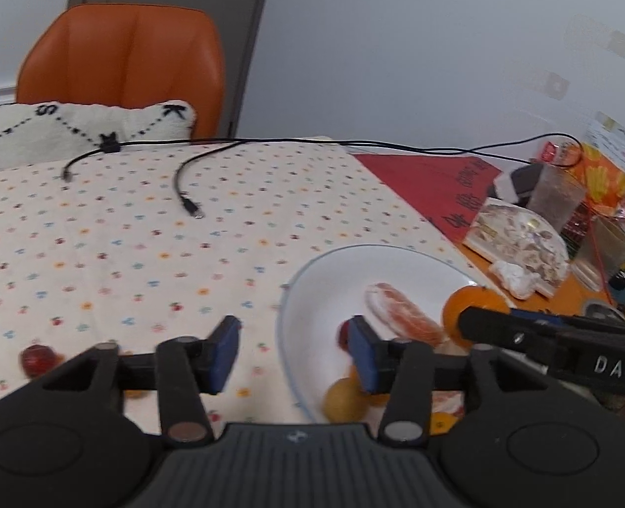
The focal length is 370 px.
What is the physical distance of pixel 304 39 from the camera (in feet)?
4.17

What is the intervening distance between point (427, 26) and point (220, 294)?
0.97 metres

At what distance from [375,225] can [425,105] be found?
2.294ft

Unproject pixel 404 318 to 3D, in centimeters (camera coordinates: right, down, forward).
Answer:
(6.8, 4.8, 26.7)

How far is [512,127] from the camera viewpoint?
2.483 ft

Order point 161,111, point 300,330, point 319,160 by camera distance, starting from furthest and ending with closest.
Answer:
point 161,111
point 319,160
point 300,330

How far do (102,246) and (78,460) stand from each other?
264mm

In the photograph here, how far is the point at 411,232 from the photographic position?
1.367 ft

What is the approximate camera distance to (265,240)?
333mm

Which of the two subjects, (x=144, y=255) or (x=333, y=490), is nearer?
(x=333, y=490)

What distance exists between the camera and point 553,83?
638 millimetres

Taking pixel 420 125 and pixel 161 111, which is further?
pixel 420 125

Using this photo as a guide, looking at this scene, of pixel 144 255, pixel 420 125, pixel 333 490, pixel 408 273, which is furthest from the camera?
pixel 420 125

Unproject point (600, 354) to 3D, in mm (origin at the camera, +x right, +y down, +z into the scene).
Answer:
(114, 41, 109)

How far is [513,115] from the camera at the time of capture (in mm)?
745

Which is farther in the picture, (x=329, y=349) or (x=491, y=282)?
(x=491, y=282)

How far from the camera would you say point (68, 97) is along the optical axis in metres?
0.62

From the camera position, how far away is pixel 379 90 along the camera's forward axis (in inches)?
41.47

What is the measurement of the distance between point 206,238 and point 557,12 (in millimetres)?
888

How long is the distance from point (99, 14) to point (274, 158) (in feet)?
1.95

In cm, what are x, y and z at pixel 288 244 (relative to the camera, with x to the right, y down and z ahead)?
(-2.2, -0.8, 33.8)

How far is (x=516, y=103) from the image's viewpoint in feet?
2.40

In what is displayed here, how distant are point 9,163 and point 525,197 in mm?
945
